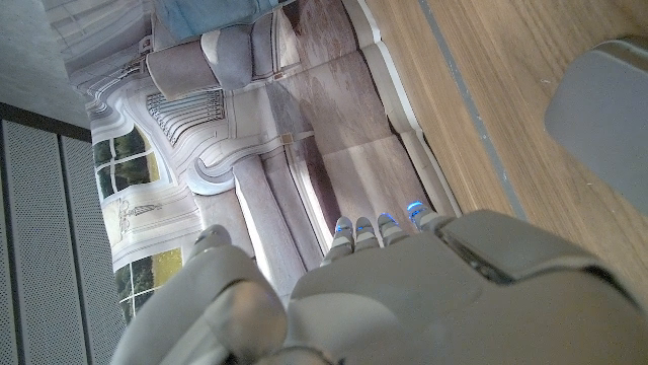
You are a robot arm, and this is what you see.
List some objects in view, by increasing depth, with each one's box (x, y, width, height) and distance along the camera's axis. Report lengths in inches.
printed fabric backdrop: [44, 0, 382, 320], 19.6 in
gray perforated metal panel: [62, 137, 64, 227], 41.2 in

